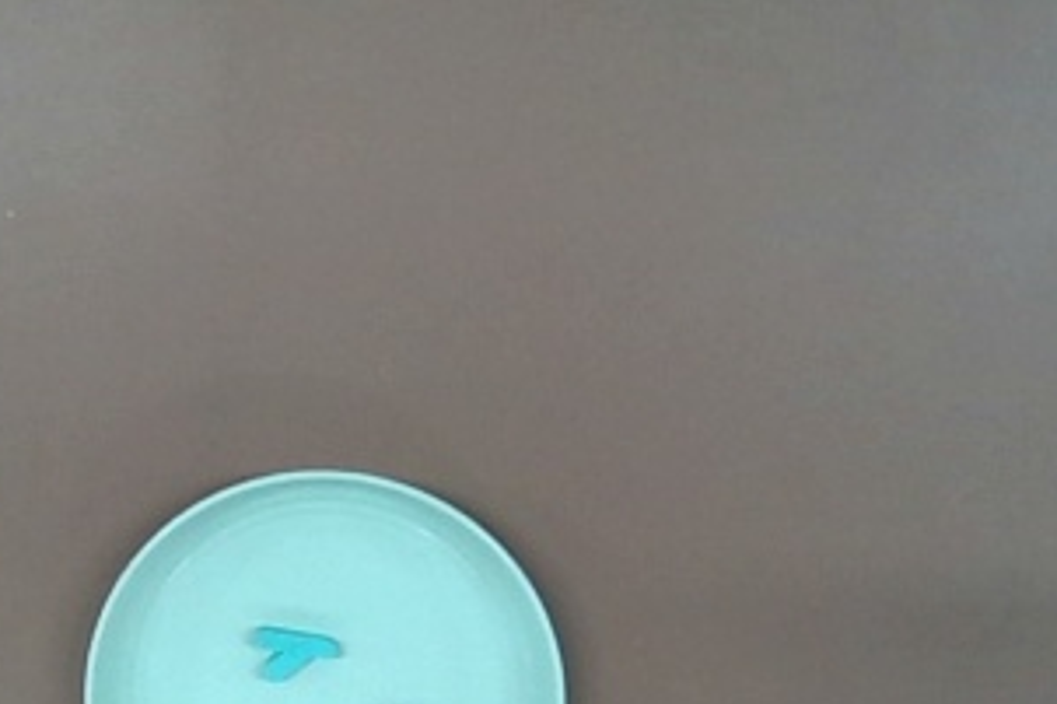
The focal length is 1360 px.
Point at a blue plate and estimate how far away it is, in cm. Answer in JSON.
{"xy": [306, 611], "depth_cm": 57.5}
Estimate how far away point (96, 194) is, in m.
0.560
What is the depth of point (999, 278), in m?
0.545
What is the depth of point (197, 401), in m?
0.570
